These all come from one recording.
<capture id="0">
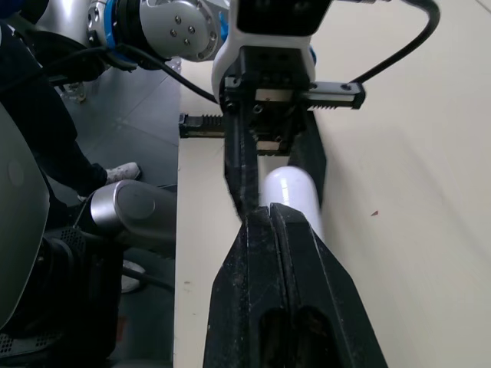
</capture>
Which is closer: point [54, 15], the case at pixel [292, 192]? the case at pixel [292, 192]
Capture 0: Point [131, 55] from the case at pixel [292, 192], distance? about 21.5 centimeters
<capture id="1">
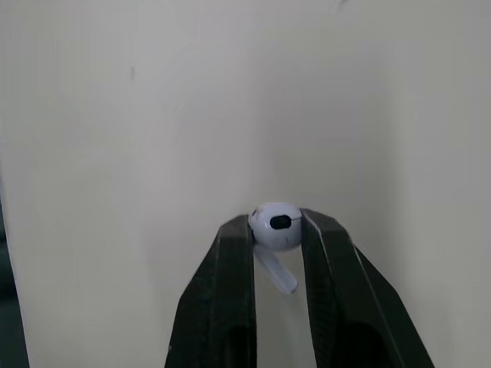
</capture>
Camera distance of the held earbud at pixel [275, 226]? about 9.3 centimeters
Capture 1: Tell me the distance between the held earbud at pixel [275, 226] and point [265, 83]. about 5.4 centimeters
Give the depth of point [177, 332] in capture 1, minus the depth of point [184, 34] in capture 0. -17.2 centimeters
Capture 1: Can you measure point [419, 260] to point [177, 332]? about 10.2 centimeters
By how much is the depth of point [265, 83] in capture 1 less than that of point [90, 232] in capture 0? 26.8 centimeters
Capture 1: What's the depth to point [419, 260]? about 12.5 centimeters
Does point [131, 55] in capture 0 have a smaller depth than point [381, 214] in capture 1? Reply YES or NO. NO
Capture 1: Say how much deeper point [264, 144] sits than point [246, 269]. about 5.0 centimeters
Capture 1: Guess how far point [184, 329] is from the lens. about 6.1 centimeters
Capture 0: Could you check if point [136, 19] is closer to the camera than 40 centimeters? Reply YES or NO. YES
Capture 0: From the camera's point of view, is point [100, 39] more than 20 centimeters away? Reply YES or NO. YES
